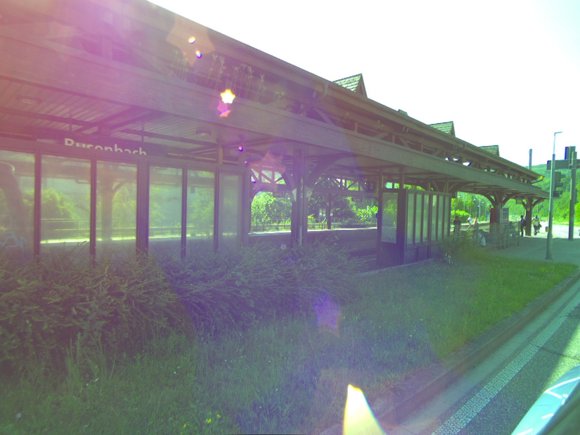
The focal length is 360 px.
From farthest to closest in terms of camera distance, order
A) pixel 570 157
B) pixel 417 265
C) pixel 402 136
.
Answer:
pixel 570 157
pixel 402 136
pixel 417 265

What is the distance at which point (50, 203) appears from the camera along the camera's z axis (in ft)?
13.0

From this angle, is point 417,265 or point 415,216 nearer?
point 417,265

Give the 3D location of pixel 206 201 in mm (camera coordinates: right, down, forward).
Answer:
(-1312, -250, 5555)

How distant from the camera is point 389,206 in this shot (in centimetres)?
1114

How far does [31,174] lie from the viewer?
153 inches

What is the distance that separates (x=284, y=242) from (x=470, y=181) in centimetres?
1277

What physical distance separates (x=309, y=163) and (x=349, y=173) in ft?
10.5

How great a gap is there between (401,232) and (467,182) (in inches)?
277

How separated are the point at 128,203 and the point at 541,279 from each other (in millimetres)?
8134

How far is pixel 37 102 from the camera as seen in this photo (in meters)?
4.24

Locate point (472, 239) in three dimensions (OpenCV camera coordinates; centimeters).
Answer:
(670, 78, 1370)

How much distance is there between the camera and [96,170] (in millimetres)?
4291

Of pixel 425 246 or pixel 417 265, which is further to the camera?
pixel 425 246

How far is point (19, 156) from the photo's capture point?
3.75 meters

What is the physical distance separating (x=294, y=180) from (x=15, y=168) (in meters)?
6.26

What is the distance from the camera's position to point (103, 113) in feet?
16.3

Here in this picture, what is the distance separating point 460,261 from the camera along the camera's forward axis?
10.8 metres

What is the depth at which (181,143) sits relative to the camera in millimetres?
7298

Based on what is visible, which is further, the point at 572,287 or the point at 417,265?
the point at 417,265

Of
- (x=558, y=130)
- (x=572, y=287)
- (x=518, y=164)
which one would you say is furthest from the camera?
(x=558, y=130)

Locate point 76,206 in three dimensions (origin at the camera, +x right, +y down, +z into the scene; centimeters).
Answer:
(-257, -12, 418)

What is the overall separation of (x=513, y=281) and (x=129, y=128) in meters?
8.07
